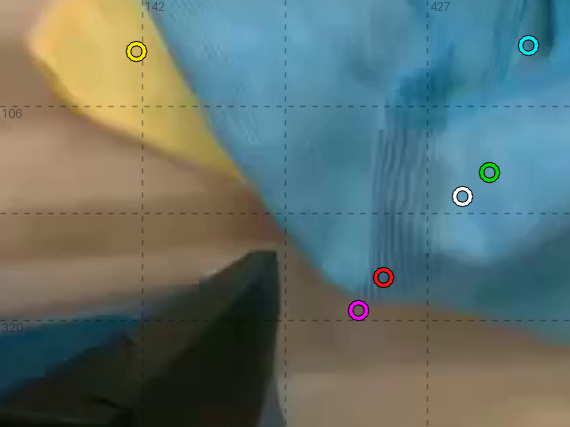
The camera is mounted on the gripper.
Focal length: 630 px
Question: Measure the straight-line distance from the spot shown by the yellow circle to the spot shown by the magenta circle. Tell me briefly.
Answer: About 10.6 centimetres apart.

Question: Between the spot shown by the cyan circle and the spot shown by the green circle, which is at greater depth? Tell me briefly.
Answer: The spot shown by the cyan circle.

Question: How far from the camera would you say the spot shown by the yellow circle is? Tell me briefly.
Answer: Estimated at 20.2 centimetres.

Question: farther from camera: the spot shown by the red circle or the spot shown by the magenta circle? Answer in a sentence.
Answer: The farther one is the spot shown by the magenta circle.

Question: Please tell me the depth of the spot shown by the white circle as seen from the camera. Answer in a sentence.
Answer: I'd estimate 14.2 centimetres.

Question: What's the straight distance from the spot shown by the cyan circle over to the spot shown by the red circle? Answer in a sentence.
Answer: They're about 7.8 centimetres apart.

